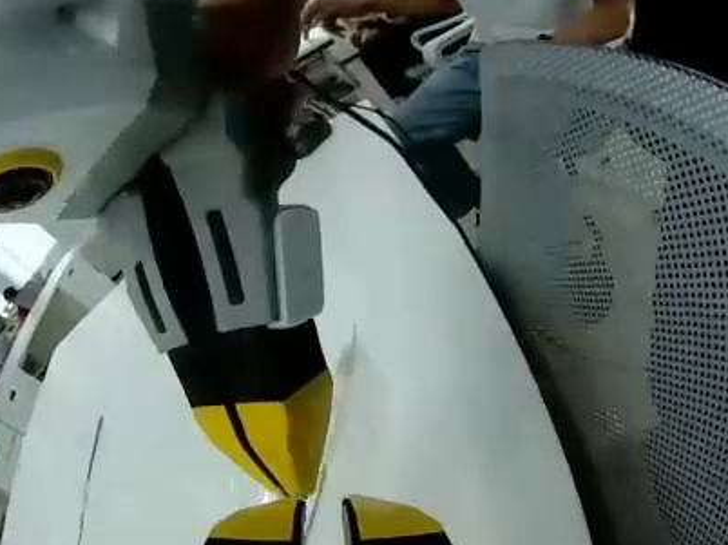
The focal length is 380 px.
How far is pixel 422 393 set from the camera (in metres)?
0.256

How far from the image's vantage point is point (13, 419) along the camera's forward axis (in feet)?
5.187

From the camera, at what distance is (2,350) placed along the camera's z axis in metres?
3.354

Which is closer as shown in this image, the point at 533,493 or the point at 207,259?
the point at 207,259

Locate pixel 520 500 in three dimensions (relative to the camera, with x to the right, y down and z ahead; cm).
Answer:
(9.3, 12.3, 17.5)

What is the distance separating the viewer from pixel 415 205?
398 millimetres

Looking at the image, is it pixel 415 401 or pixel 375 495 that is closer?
pixel 375 495

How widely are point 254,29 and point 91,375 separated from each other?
0.786m

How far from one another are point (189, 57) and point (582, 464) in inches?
10.65

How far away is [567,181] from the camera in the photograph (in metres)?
0.186

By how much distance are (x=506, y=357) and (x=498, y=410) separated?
0.121 ft

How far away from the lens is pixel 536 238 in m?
0.229

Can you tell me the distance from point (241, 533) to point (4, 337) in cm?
585.3

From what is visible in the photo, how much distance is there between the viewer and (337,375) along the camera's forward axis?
0.305 m

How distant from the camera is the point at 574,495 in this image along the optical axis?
0.526 ft

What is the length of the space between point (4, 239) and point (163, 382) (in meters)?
5.803

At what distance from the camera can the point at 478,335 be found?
0.859 feet

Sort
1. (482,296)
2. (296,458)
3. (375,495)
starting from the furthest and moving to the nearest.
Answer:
(482,296) > (375,495) > (296,458)

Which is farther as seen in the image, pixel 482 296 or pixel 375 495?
pixel 482 296

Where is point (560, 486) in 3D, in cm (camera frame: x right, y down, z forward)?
(11.4, 11.2, 16.8)

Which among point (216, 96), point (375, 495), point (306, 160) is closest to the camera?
point (216, 96)

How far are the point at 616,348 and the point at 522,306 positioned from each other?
9.3cm

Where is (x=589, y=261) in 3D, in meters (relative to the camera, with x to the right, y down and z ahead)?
(0.125, -0.010, 0.186)
